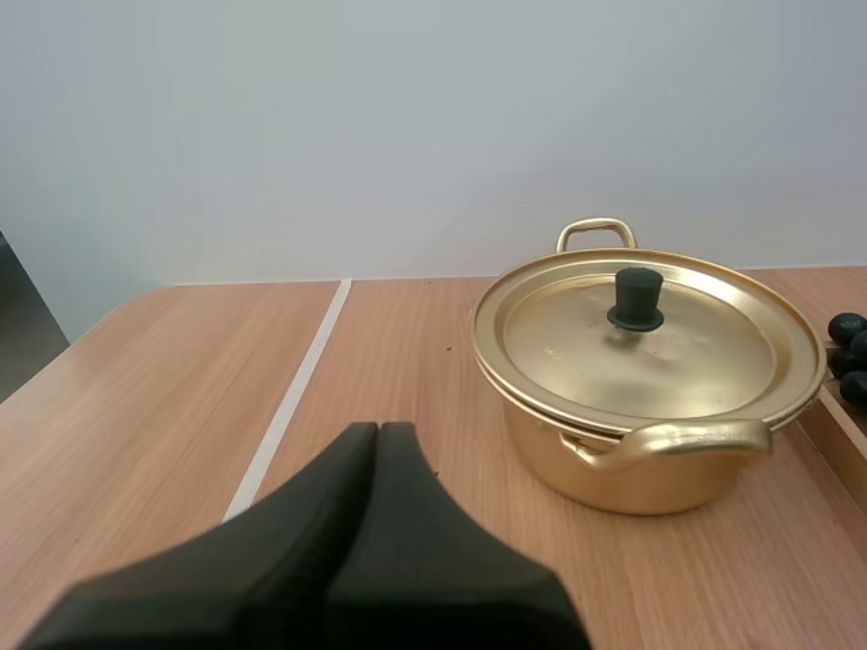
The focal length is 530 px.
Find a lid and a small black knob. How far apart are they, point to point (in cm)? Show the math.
Lid: pixel (579, 339), depth ≈ 26.6 cm
Small black knob: pixel (640, 285), depth ≈ 25.6 cm
Difference in the image plane ≈ 3.8 cm
Depth difference = 26.6 - 25.6 = 1.0 cm
Distance = sqrt(difference in the image plane^2 + depth difference^2) = sqrt(3.8^2 + 1.0^2) = 3.9 cm
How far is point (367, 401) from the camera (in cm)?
35.3
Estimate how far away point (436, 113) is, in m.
0.419
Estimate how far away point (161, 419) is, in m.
0.352
